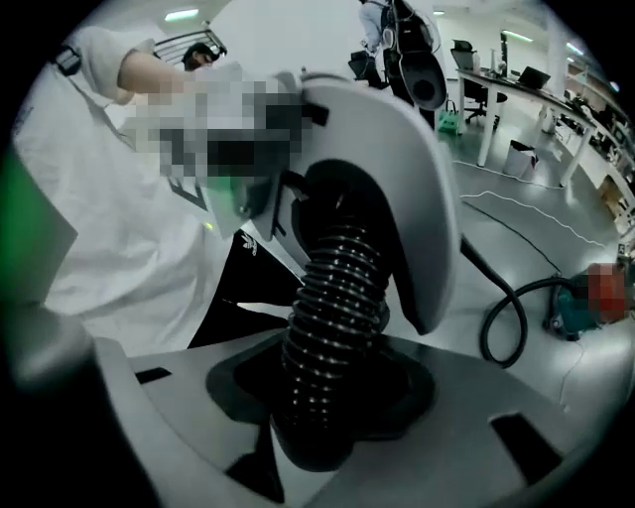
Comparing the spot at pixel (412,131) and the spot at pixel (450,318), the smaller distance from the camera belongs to the spot at pixel (412,131).
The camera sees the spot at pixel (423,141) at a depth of 11.4 cm.
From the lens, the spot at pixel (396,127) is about 11.7 cm away.
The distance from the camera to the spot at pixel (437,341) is 63.7 cm.
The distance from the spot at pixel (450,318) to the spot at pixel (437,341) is 14.6 cm.
